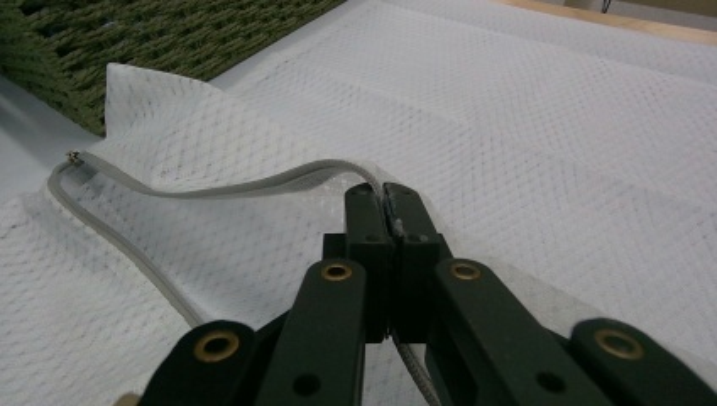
- farther object (the basket wall at pixel (127, 34) | the point at (489, 27)): the point at (489, 27)
- distance from camera to the point at (244, 283): 6.7 inches
- camera range to the point at (428, 70): 11.4 inches
- the point at (63, 386) depth: 5.7 inches
- the point at (538, 276) depth from viewpoint: 6.6 inches
